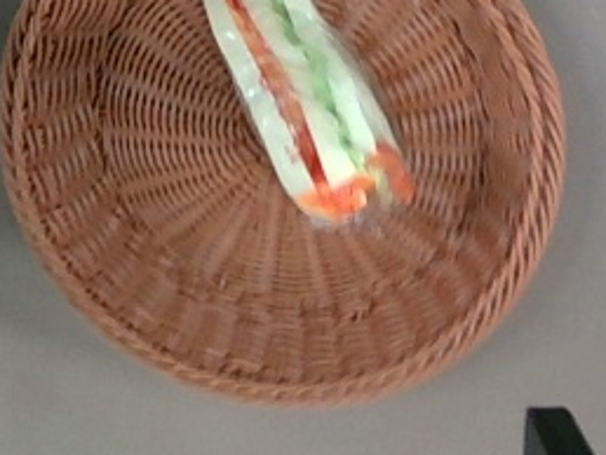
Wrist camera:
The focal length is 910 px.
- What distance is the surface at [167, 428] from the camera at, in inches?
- 24.3 inches
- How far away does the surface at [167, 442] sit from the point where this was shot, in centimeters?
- 62.2 centimeters
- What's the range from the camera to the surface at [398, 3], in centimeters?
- 46.4 centimeters
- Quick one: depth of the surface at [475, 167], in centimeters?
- 49.8 centimeters
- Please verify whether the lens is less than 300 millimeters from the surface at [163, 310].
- no
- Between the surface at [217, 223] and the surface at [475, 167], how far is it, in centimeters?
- 15.3 centimeters
